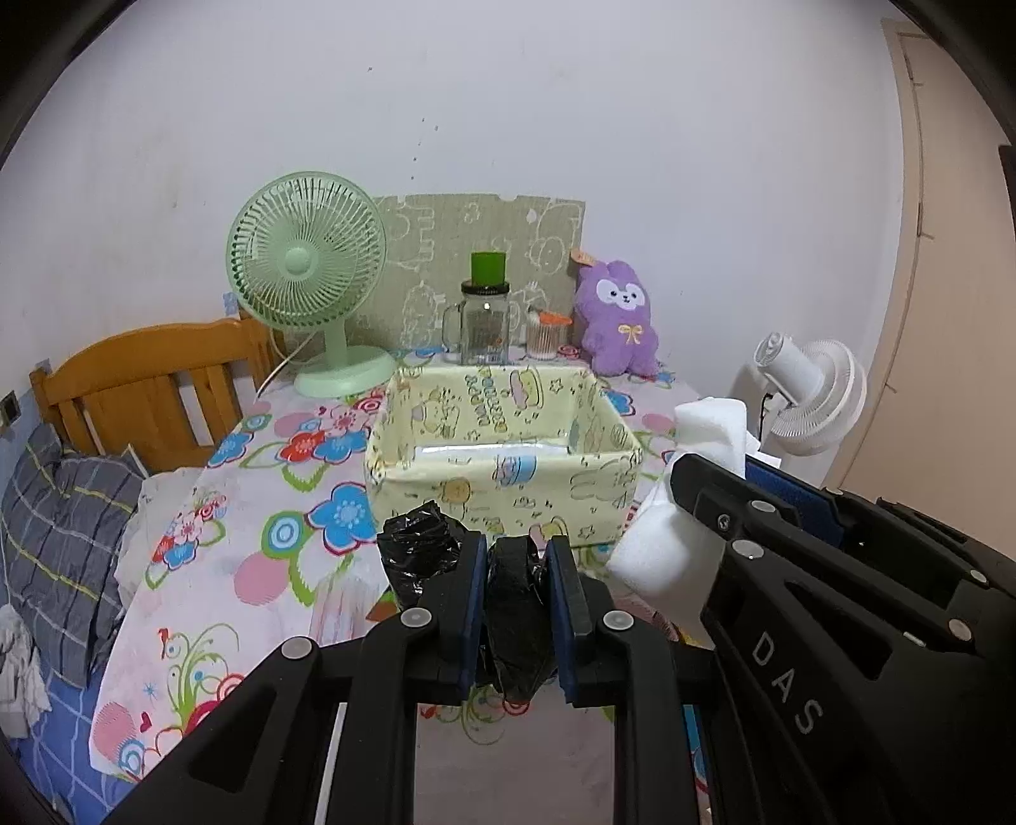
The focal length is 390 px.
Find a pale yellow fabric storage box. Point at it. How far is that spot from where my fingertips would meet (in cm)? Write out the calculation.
Where the fingertips would meet: at (511, 545), depth ≈ 13.1 cm
Pale yellow fabric storage box: at (545, 494), depth ≈ 27.0 cm
Ahead = object depth - fingertip depth = 27.0 - 13.1 = 13.9 cm
Right of the fingertips ≈ 2.3 cm
Down from the fingertips ≈ 0.1 cm
Total distance = √(ahead² + right² + down²) = √(13.9² + 2.3² + 0.1²) = 14.1 cm
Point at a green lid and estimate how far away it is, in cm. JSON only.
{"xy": [488, 264], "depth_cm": 51.5}
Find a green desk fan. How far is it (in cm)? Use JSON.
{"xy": [305, 250], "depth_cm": 36.7}
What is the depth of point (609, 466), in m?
0.264
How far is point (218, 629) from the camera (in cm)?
21.3
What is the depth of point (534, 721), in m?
0.194
